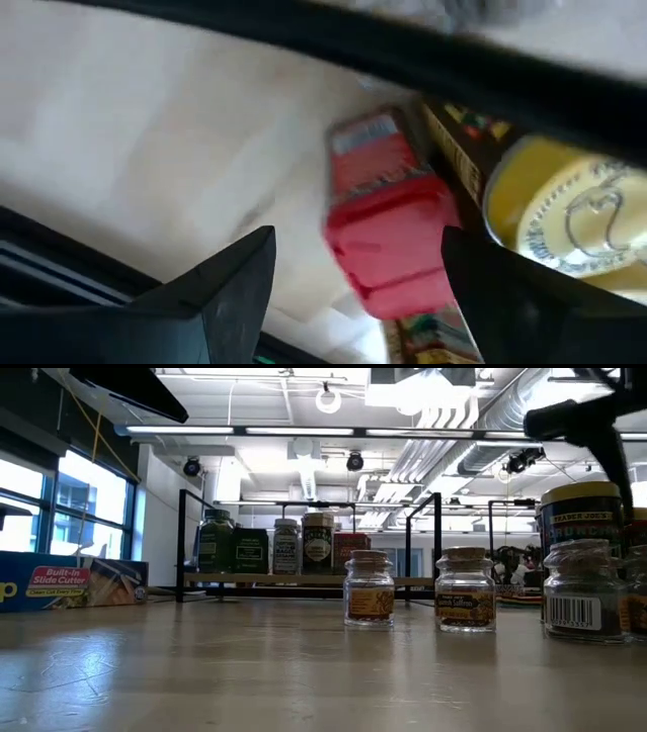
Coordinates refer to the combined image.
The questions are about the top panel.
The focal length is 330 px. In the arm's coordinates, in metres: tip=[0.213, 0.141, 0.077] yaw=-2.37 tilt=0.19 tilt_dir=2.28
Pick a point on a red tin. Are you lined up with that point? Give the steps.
Red tin: at (389, 228)
Spot straight below the gripper: (359, 225)
Error right in the image ≈ 0.011 m
Error up in the image ≈ -0.001 m
Image right, in the arm's axes = (cos(yaw), sin(yaw)) = (cos(-2.37), sin(-2.37)) = (-0.717, -0.697)
Image up, in the arm's axes = (-sin(yaw), cos(yaw)) = (0.697, -0.717)
Move = error right × image right + error up × image up = 0.011 × (-0.717, -0.697) + (-0.001) × (0.697, -0.717) = (-0.009, -0.007) m
New position = tip + move = (0.213, 0.141) + (-0.009, -0.007) = (0.204, 0.134) m
Length of the move = √((-0.009)² + (-0.007)²) = 0.011 m
Lined up (within 0.02 m)? 0.011 < 0.02, so yes
